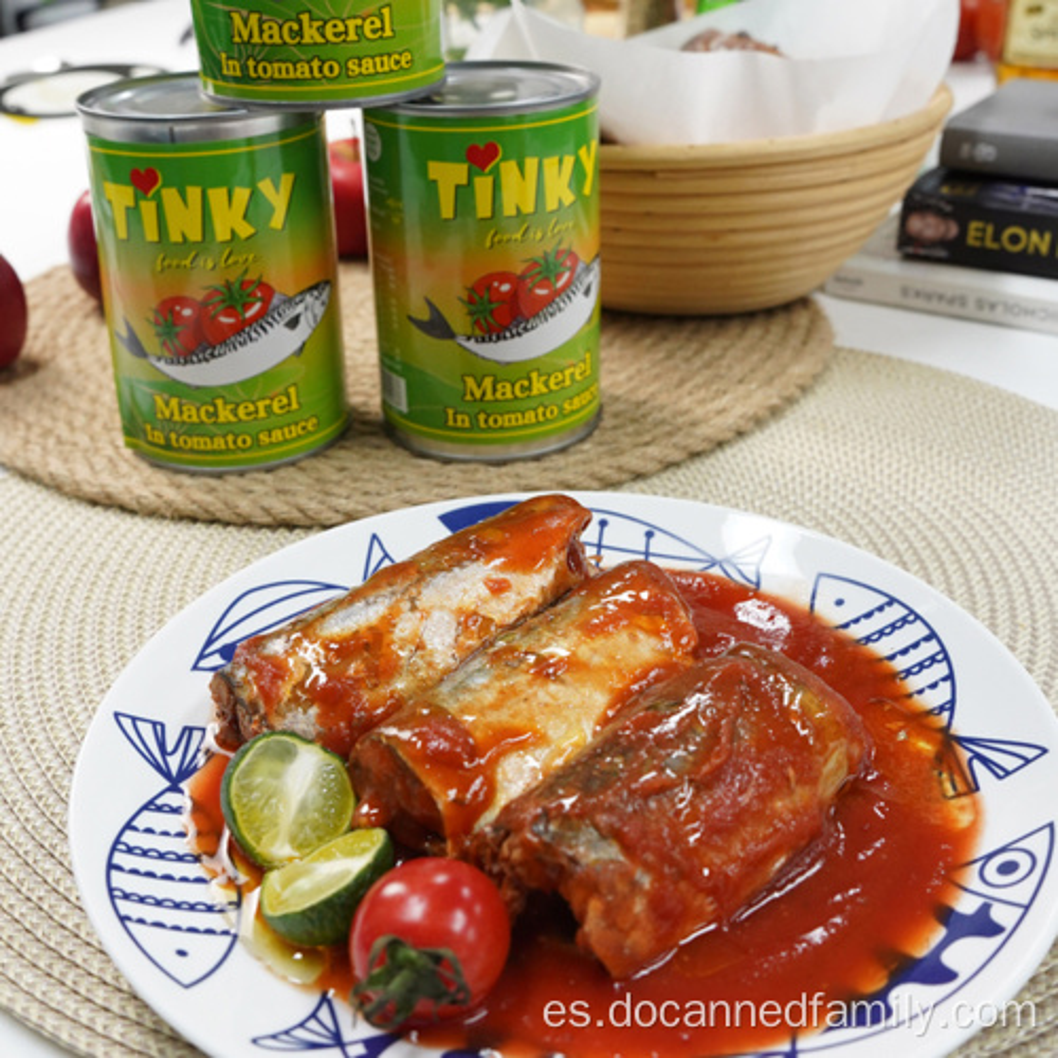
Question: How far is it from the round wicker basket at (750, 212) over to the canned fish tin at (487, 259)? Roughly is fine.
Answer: 5 inches

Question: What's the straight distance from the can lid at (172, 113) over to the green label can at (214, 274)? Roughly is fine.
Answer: 2 inches

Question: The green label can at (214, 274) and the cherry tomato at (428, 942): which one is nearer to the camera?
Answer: The cherry tomato

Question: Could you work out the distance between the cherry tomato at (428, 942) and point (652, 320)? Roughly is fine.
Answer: 15 inches

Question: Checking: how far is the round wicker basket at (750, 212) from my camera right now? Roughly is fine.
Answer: 29 inches

